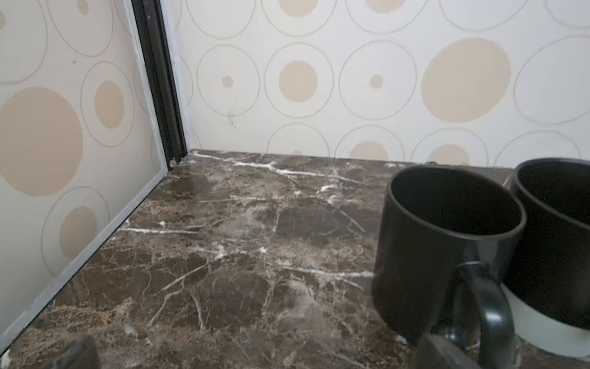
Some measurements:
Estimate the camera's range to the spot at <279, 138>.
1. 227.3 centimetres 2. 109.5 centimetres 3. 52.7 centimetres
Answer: 3.
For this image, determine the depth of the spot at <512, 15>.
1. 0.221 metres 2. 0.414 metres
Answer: 2.
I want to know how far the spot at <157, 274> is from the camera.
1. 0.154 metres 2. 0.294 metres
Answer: 2.
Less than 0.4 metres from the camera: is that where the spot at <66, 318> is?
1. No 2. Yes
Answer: 2.
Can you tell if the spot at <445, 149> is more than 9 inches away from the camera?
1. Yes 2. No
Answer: 1.
